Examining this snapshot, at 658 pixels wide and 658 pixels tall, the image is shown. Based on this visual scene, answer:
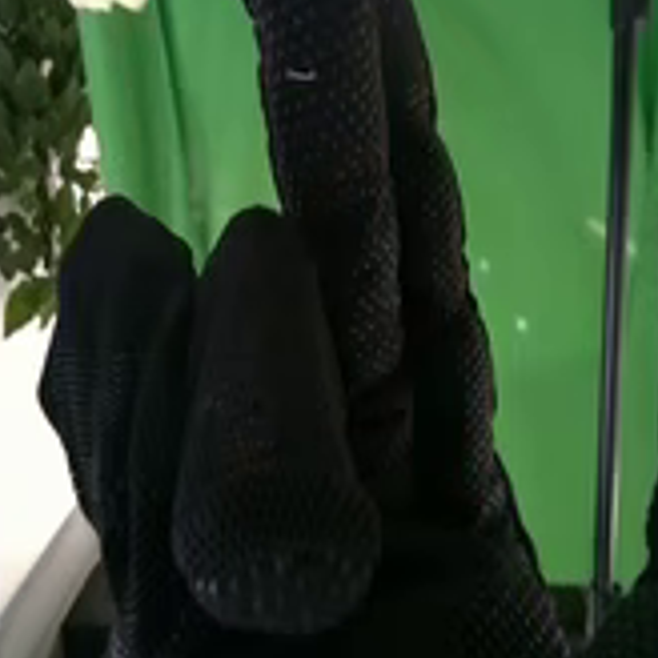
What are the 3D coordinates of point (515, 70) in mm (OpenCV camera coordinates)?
(487, -381, 1166)

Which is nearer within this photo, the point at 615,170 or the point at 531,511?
the point at 615,170

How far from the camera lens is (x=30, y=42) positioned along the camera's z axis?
2378mm

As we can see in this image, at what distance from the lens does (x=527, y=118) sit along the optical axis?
1.19 meters

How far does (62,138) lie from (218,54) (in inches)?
72.67

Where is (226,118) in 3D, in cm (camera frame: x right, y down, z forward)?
(-30.6, -35.4, 132.7)

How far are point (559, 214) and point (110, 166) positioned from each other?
129.0 centimetres

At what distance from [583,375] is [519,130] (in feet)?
1.54

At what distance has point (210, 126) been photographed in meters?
1.33

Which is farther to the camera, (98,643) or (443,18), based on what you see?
(98,643)

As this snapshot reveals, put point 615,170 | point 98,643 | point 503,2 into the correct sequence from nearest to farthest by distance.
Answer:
1. point 615,170
2. point 503,2
3. point 98,643

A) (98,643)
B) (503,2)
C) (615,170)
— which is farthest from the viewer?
(98,643)

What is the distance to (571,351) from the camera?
1334mm

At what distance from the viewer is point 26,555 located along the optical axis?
285.1 cm

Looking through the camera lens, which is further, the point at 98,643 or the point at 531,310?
the point at 98,643

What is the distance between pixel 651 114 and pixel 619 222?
980 mm

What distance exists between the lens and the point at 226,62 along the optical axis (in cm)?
129.8

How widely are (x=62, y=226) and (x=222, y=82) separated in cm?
195.1

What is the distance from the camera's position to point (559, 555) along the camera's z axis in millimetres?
1439

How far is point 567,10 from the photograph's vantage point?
114.1 centimetres

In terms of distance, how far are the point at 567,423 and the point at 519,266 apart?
0.33 meters

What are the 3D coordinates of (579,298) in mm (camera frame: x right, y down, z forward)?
(720, -50, 1307)

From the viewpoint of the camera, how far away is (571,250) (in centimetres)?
127.7
